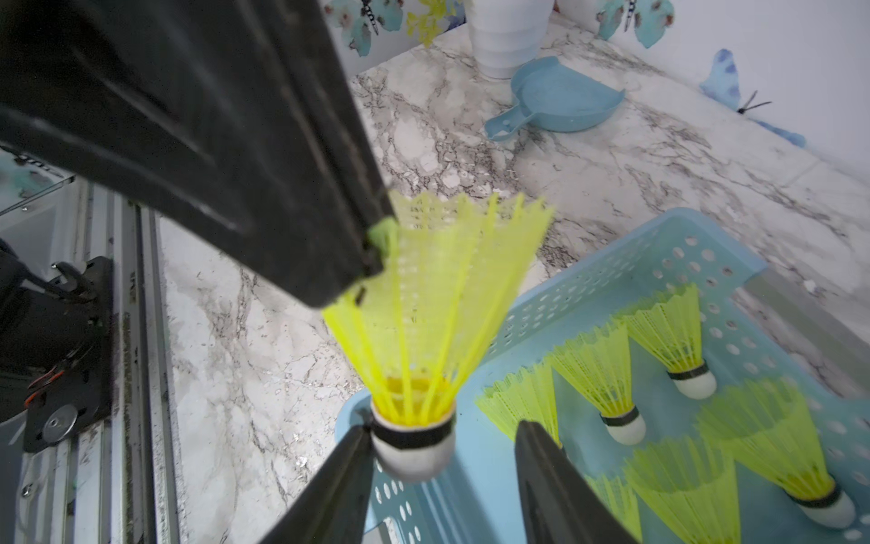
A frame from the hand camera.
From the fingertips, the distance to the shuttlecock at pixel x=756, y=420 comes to 0.26 metres.
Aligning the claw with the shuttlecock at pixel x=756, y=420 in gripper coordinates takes 0.22 metres to the right and 0.10 metres down.
